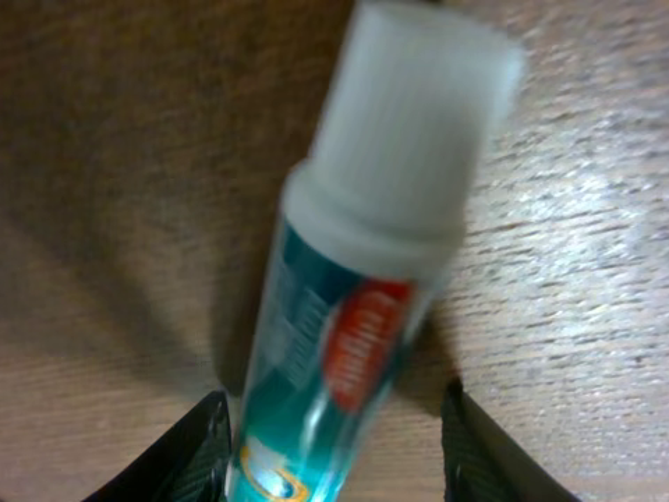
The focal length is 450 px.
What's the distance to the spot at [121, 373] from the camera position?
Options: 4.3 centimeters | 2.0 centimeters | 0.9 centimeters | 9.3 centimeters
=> 9.3 centimeters
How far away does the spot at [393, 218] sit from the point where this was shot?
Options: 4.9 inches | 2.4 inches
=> 2.4 inches
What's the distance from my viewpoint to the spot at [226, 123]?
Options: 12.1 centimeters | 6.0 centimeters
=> 6.0 centimeters
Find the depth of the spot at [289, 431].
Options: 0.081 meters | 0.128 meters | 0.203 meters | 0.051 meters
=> 0.081 meters
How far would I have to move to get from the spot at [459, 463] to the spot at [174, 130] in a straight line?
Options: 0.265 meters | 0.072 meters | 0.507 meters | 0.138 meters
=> 0.072 meters
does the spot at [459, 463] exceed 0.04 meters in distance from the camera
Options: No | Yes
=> Yes
